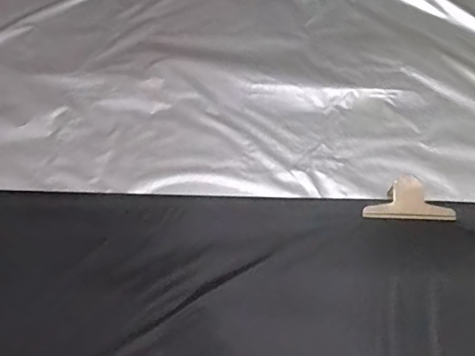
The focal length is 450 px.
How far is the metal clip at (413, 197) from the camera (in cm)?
73.8
